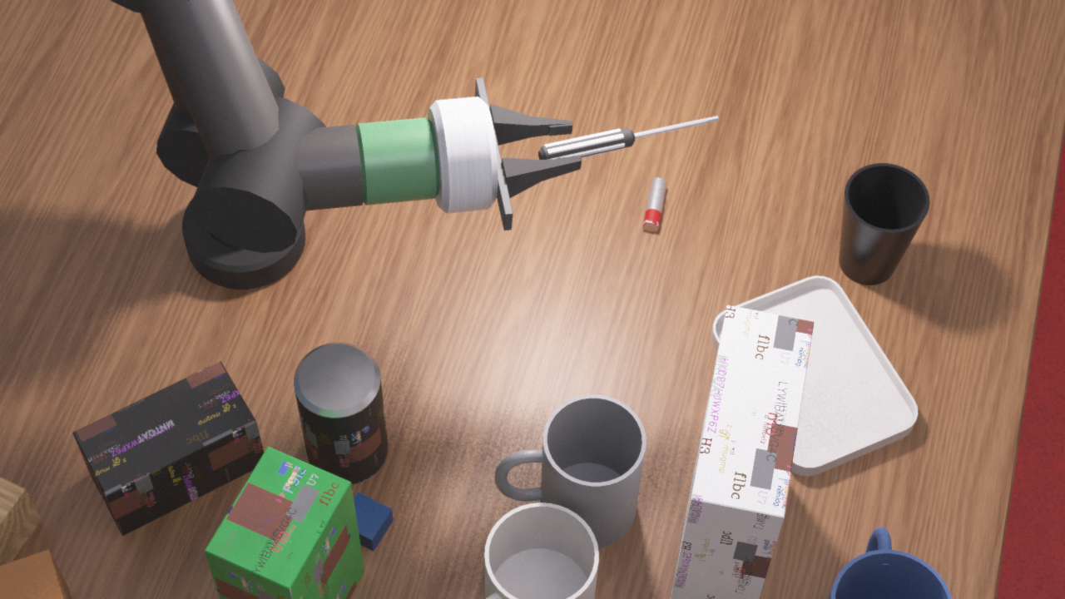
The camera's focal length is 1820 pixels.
<question>How wide is the box located at (170, 448), for grasping purposes? Give it in meters. Round it.</question>
<answer>0.1 m</answer>
<question>Hey, which is nearer the camera, the cup located at (882, 208) or the mug located at (888, 574)?
Options: the cup | the mug</question>
<answer>the mug</answer>
